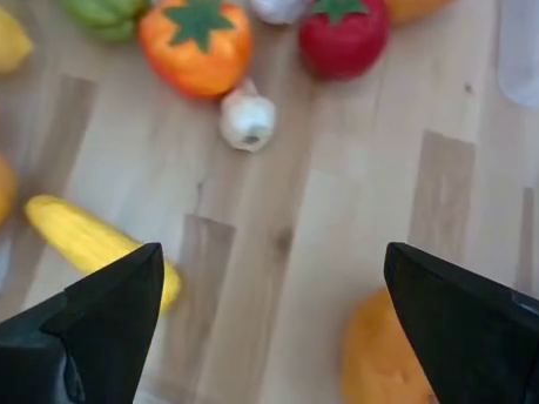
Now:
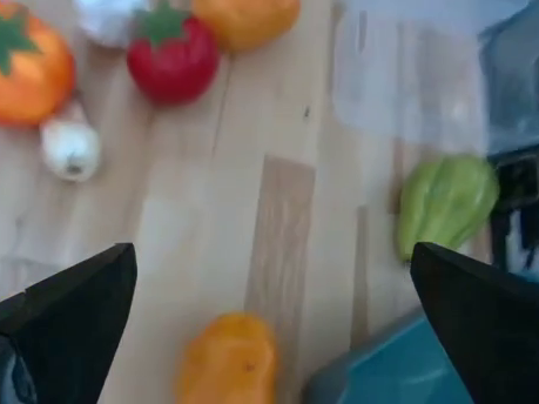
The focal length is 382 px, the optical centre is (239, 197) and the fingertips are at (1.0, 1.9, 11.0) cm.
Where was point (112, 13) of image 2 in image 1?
out of view
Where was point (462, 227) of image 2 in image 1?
out of view
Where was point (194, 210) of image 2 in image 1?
[353, 184]
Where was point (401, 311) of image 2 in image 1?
out of view
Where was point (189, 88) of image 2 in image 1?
[359, 61]
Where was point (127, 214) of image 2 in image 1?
[292, 184]
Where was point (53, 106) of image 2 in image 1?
[235, 80]
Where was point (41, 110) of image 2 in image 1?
[227, 85]
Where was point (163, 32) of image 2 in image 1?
[342, 5]
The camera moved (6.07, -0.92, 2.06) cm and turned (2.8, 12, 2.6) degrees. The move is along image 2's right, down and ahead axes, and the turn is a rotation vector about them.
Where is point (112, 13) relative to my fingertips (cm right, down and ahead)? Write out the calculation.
In image 1: out of view, so can't triangulate
Estimated depth ≈ 27.5 cm
Right of the camera ≈ -9.3 cm
Down from the camera ≈ -13.4 cm
From the fingertips = (right, down, depth) − fingertips = (-9.3, -13.4, 27.5) − (1.0, 1.9, 11.0) = (-10.3, -15.3, 16.5) cm
Between the fingers? no
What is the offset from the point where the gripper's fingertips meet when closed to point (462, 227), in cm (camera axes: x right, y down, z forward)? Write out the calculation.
In image 1: out of view, so can't triangulate
Estimated depth ≈ 29.7 cm
Right of the camera ≈ 17.5 cm
Down from the camera ≈ 2.3 cm
From the fingertips = (right, down, depth) − fingertips = (17.5, 2.3, 29.7) − (1.0, 1.9, 11.0) = (16.5, 0.4, 18.7) cm
Between the fingers? no
